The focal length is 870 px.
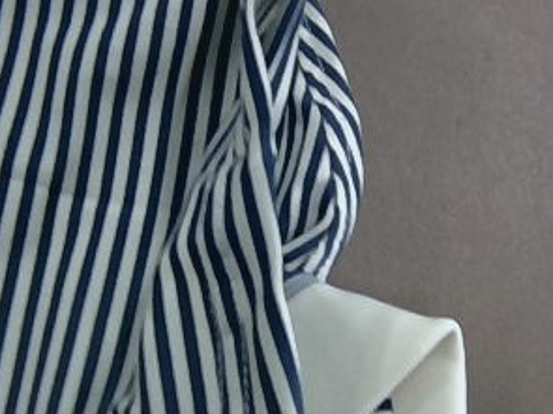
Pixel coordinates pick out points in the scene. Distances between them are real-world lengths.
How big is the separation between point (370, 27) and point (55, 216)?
10.4 centimetres

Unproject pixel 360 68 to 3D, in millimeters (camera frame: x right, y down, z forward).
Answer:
(24, -39, 248)

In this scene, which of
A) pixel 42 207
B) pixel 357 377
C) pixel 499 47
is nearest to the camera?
pixel 357 377

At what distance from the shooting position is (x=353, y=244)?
0.23 m

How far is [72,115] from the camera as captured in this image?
0.22 meters

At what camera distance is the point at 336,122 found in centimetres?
22.6

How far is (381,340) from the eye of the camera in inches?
7.86

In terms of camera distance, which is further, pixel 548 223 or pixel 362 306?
pixel 548 223

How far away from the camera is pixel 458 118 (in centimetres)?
24.4

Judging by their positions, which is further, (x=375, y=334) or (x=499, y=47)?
(x=499, y=47)

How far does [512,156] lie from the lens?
0.790 feet

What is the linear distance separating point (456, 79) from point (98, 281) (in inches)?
4.54

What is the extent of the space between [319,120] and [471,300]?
62 millimetres

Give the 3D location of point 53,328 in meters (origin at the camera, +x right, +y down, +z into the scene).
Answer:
(-0.052, 0.029, 0.205)

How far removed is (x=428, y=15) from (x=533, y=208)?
0.214 feet

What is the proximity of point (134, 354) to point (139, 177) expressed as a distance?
0.153ft

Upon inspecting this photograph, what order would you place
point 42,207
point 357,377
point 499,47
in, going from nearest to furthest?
point 357,377
point 42,207
point 499,47

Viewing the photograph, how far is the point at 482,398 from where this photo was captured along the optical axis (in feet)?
0.70

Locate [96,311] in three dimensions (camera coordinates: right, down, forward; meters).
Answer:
(-0.042, 0.025, 0.207)

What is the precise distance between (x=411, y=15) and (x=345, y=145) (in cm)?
5.5

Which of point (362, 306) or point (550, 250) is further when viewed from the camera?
point (550, 250)

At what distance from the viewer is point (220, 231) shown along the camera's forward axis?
20.1 cm

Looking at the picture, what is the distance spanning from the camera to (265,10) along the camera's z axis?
0.23 m
